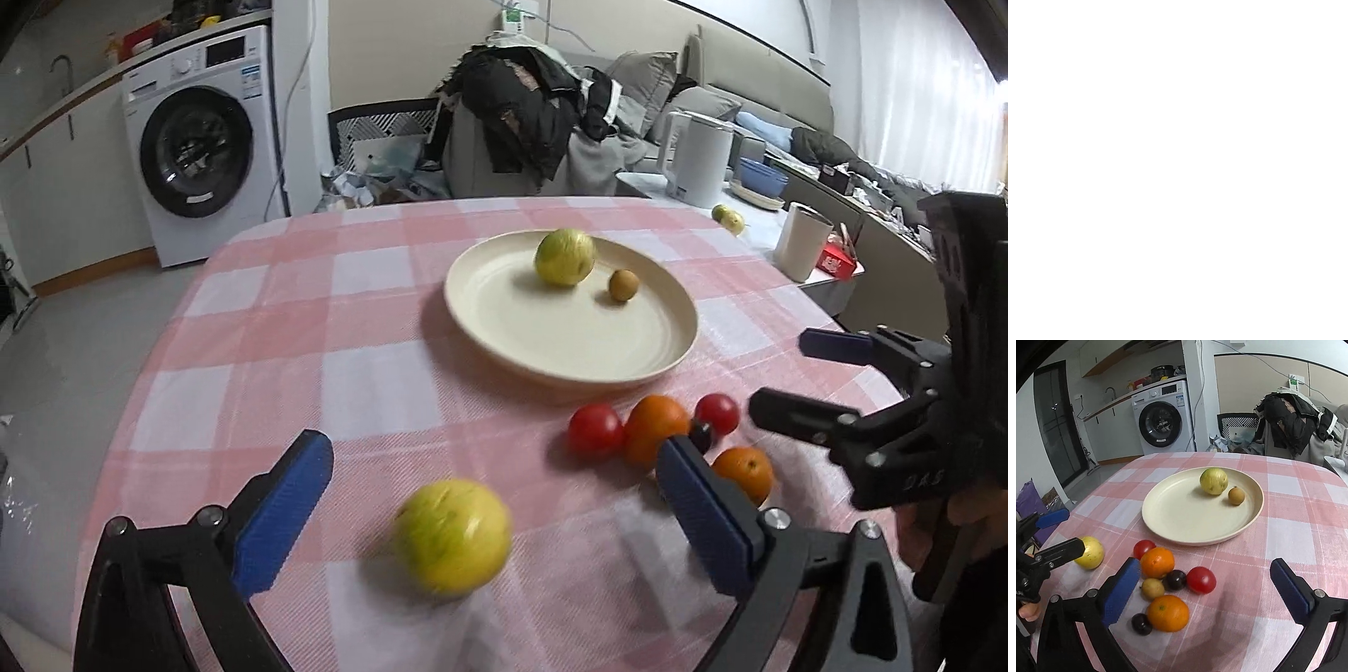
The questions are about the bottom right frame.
### Edge to edge, how wide is the small brown fruit at (x=1236, y=496)?
About 1.0 inches

### Looking at the picture, what's the actual width of the yellow-green round fruit at (x=1214, y=481)?
About 1.7 inches

### Give the 3D distance separating the small pale fruit at (x=1153, y=588) and the washing machine at (x=1162, y=419).
About 58.8 inches

### Straight-line distance, the small brown fruit at (x=1236, y=496) to the yellow-green round fruit at (x=1214, y=481)?
About 1.6 inches

